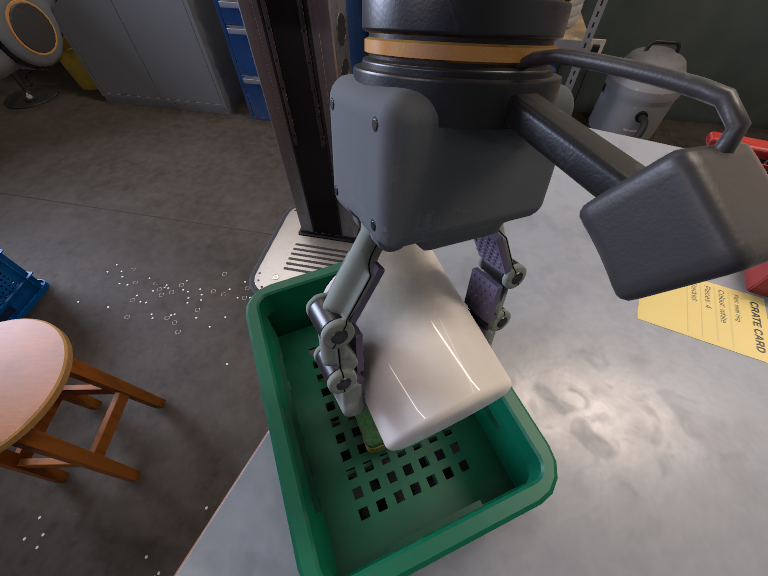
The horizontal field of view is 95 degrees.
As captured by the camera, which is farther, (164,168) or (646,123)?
(164,168)

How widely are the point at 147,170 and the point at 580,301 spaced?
7.219 feet

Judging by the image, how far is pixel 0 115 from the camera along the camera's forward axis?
2.254 metres

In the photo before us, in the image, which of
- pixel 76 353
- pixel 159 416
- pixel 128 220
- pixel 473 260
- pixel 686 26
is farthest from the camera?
pixel 686 26

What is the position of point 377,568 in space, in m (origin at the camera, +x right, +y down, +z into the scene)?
(-0.004, 0.182, 0.226)

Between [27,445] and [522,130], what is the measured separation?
1066 millimetres

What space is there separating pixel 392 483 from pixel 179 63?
8.355 ft

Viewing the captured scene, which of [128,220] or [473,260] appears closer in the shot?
[473,260]

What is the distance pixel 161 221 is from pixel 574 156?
1938mm

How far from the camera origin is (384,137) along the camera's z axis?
3.91 inches

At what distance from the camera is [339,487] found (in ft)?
1.072

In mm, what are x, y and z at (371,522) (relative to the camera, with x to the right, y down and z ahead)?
(-11, 209, 310)

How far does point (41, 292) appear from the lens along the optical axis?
139.6 cm

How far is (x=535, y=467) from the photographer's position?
272 millimetres

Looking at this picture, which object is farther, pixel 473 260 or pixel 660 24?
pixel 660 24

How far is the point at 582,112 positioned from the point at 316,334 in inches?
98.41

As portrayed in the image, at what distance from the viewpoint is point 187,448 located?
1.062 meters

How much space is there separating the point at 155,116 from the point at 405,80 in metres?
2.782

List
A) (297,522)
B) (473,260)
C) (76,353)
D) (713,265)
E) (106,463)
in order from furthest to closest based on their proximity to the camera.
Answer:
(76,353) > (106,463) > (473,260) > (297,522) > (713,265)

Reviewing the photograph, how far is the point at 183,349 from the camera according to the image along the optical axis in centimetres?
125.8

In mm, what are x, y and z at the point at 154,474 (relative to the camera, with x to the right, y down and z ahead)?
(-672, 546, 1022)

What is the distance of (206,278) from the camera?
144.8cm

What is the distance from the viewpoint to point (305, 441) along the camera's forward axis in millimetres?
351
